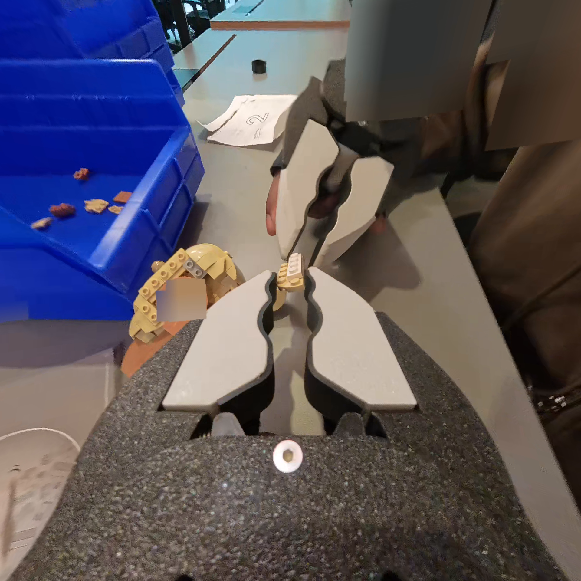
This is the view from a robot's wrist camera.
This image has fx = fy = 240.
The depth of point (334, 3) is 60.3 in.
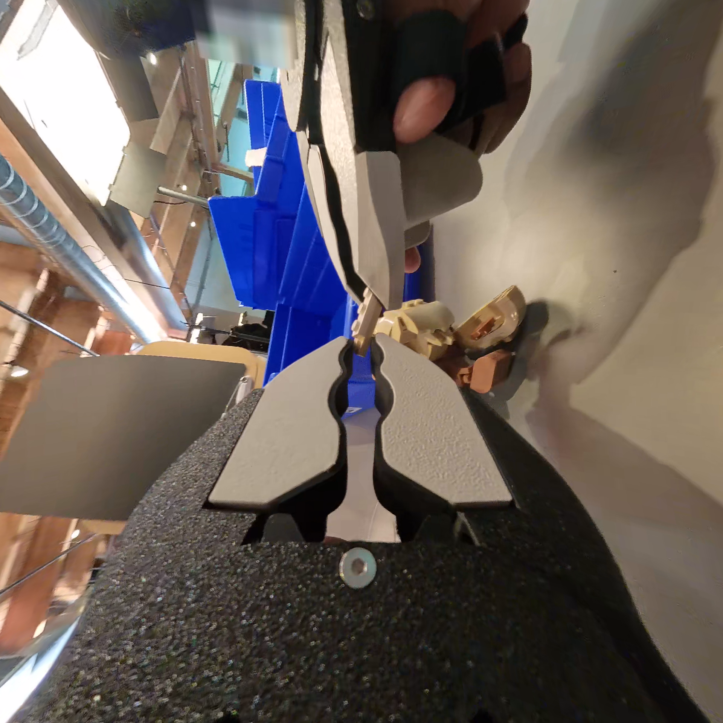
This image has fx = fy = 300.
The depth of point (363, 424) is 15.4 in.
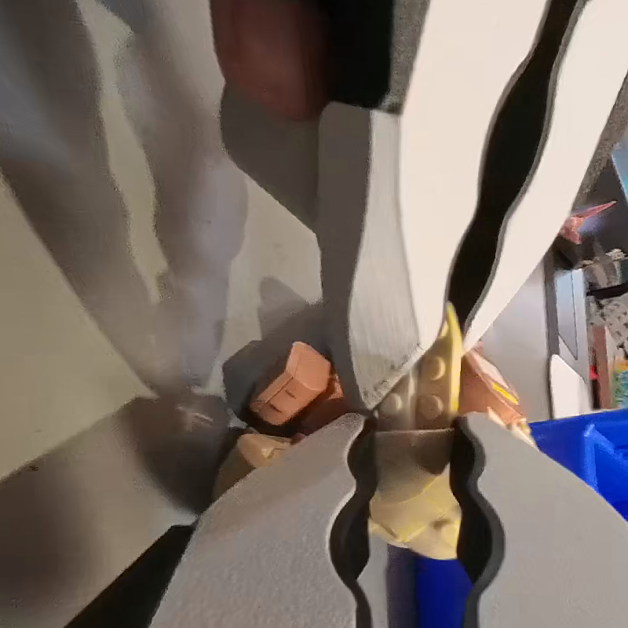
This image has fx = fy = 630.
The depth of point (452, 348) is 4.9 in.
